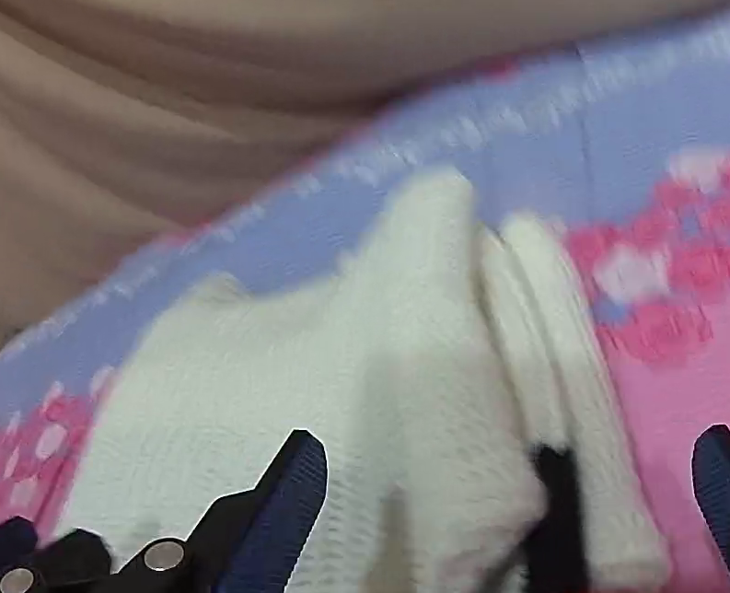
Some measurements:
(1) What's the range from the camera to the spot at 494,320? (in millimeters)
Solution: 199
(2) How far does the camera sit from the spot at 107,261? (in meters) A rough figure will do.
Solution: 0.76
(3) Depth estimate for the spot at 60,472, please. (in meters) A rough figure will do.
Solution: 0.40
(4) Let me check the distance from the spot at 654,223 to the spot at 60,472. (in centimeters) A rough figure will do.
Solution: 46
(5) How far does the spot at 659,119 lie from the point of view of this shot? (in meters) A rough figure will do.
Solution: 0.31
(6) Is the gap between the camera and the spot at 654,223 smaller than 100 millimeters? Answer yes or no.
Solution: no
